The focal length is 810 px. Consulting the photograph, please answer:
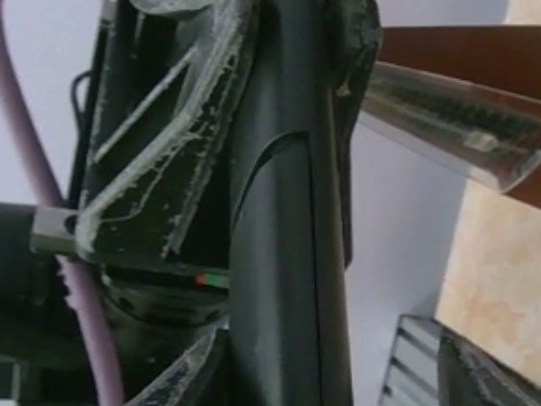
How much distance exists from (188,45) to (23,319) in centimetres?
13.8

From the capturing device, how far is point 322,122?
0.135 metres

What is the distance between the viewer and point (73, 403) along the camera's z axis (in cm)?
30.6

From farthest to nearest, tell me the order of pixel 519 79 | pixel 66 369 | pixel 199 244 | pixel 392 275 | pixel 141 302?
pixel 392 275 → pixel 519 79 → pixel 66 369 → pixel 141 302 → pixel 199 244

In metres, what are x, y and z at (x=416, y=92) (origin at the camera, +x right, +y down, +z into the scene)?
(0.087, -0.065, 0.478)

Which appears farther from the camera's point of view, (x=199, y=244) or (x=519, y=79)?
(x=519, y=79)

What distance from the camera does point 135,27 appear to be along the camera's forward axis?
0.735 feet

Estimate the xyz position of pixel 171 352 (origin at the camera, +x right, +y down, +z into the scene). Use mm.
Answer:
(-34, 53, 291)

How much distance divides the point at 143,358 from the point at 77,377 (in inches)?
1.17

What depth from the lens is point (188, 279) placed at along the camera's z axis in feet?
0.694

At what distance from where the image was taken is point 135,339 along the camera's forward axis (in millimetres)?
289

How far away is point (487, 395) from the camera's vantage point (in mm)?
109

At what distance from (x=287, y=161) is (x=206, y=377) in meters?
0.036

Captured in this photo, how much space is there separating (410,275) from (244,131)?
0.640 metres

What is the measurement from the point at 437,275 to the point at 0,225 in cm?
55.4

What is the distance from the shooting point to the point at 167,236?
0.624 ft

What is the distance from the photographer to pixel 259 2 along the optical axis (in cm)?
14.4

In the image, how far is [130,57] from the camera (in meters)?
0.224

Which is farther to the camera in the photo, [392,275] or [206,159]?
[392,275]

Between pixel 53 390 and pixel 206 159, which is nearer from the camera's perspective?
pixel 206 159

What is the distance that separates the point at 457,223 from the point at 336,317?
0.669m

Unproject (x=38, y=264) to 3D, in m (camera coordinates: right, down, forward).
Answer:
(-0.076, 0.021, 0.276)

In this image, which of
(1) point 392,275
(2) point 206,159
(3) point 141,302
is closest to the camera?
(2) point 206,159
